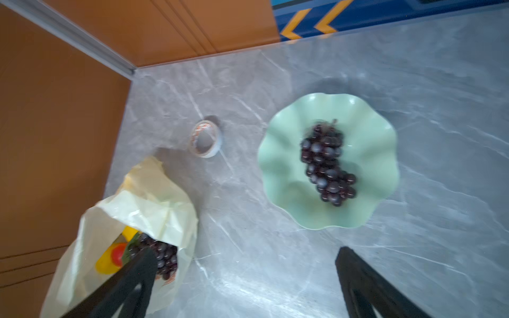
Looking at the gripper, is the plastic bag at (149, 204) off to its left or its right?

Relative to the gripper, the plastic bag at (149, 204) is on the left.

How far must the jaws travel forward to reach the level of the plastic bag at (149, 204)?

The approach depth from the fingertips to the plastic bag at (149, 204) is about 17.4 cm.

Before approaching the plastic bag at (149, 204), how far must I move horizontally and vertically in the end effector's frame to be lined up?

The in-plane displacement from the gripper axis to the plastic bag at (149, 204) amounts to 16.4 cm left and 11.9 cm down.

